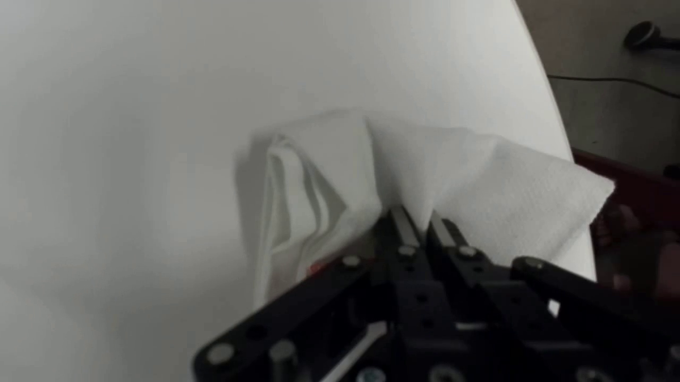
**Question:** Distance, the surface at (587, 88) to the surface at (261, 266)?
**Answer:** Approximately 116.0 cm.

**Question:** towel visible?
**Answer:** Yes.

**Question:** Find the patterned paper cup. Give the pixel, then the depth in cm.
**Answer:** Can't see any patterned paper cup.

